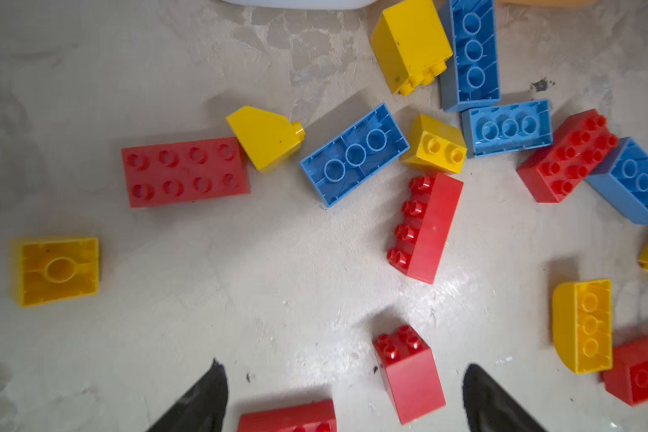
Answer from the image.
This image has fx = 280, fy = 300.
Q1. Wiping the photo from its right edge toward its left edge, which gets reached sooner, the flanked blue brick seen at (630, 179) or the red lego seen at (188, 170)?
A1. The flanked blue brick.

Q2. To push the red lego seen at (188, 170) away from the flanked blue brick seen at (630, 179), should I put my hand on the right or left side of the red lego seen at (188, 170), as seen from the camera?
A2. Right.

